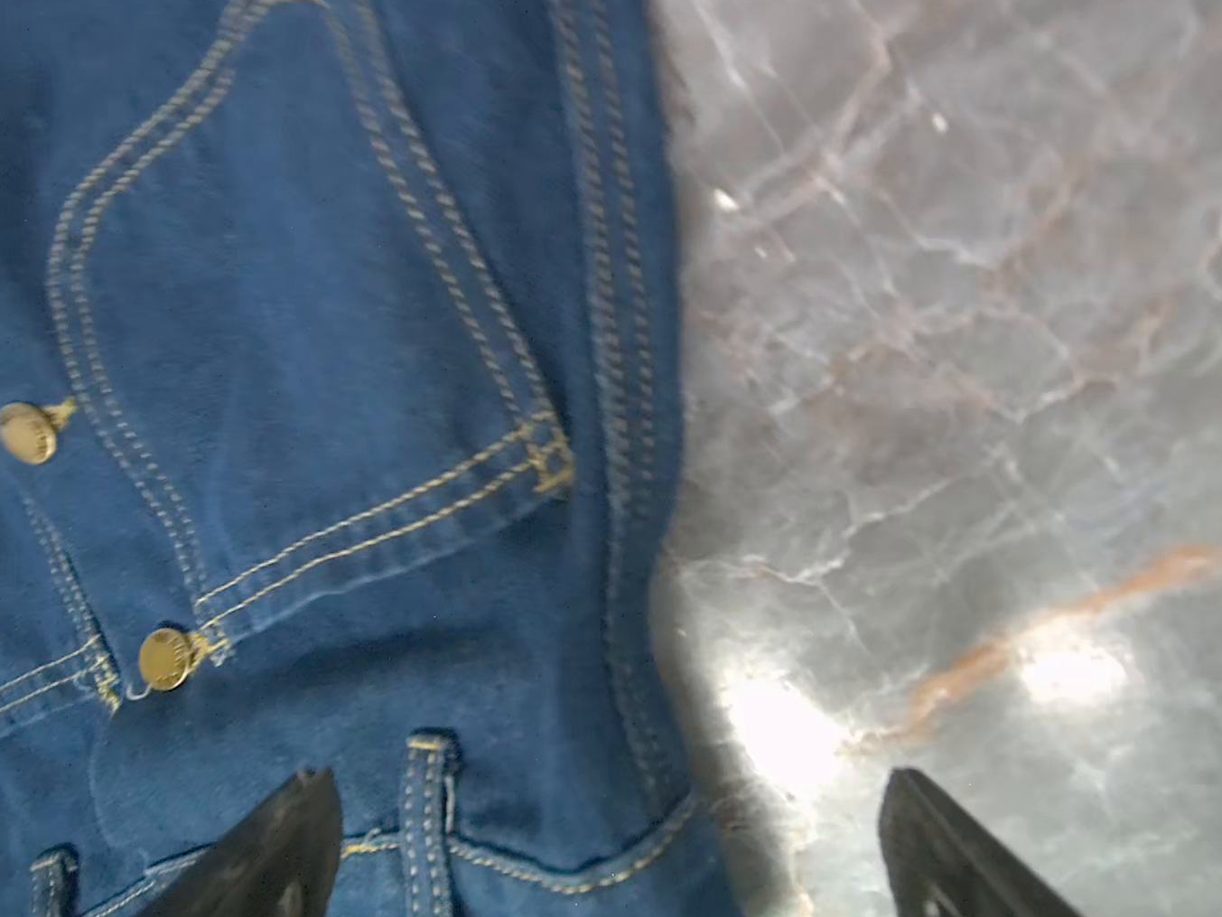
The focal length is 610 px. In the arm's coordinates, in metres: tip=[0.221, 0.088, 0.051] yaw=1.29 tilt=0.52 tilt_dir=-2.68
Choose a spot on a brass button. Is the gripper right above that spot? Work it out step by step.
Brass button: at (29, 425)
Going straight down, the gripper lands at: (681, 693)
Error right in the image: about -0.170 m
Error up in the image: about 0.051 m
Image right, in the arm's axes = (cos(yaw), sin(yaw)) = (cos(1.29), sin(1.29)) = (0.277, 0.961)
Image up, in the arm's axes = (-sin(yaw), cos(yaw)) = (-0.961, 0.277)
Move = error right * image right + error up * image up = -0.170 * (0.277, 0.961) + 0.051 * (-0.961, 0.277) = (-0.096, -0.149) m
New position = tip + move = (0.221, 0.088) + (-0.096, -0.149) = (0.125, -0.061) m
Distance to move = sqrt((-0.096)^2 + (-0.149)^2) = 0.177 m
Lined up (within 0.02 m)? 0.177 >= 0.02, so no
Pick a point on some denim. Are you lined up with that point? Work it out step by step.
Denim: at (300, 222)
Going straight down, the gripper lands at: (681, 693)
Error right in the image: about -0.080 m
Error up in the image: about 0.093 m
Image right, in the arm's axes = (cos(yaw), sin(yaw)) = (cos(1.29), sin(1.29)) = (0.277, 0.961)
Image up, in the arm's axes = (-sin(yaw), cos(yaw)) = (-0.961, 0.277)
Move = error right * image right + error up * image up = -0.080 * (0.277, 0.961) + 0.093 * (-0.961, 0.277) = (-0.112, -0.051) m
New position = tip + move = (0.221, 0.088) + (-0.112, -0.051) = (0.109, 0.037) m
Distance to move = sqrt((-0.112)^2 + (-0.051)^2) = 0.123 m
Lined up (within 0.02 m)? 0.123 >= 0.02, so no
